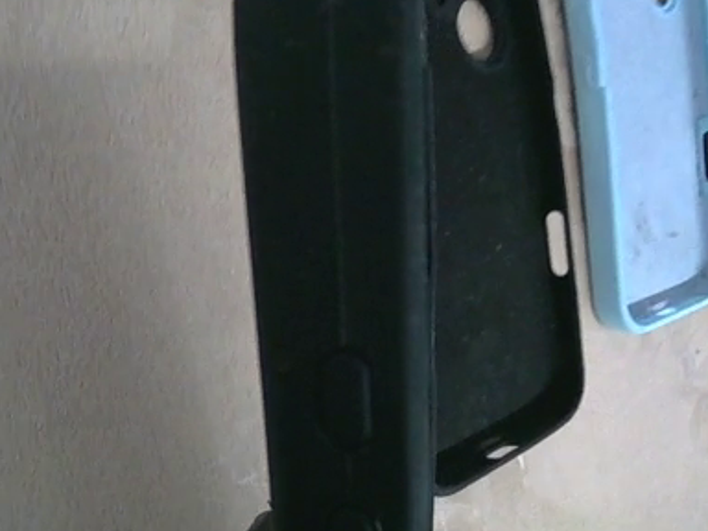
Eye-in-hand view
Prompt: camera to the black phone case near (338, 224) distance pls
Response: 1.8 in

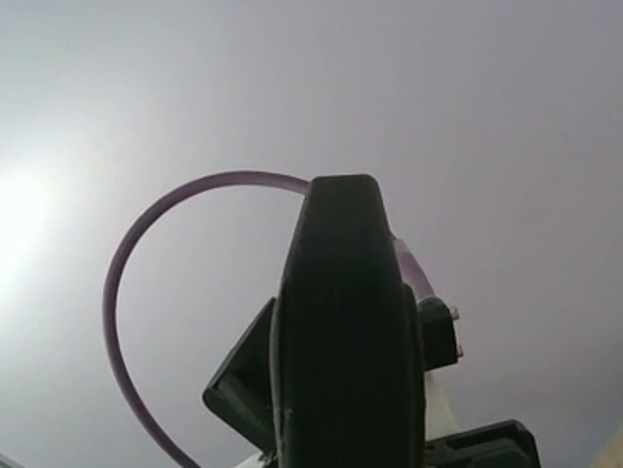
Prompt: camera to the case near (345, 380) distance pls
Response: 2.4 in

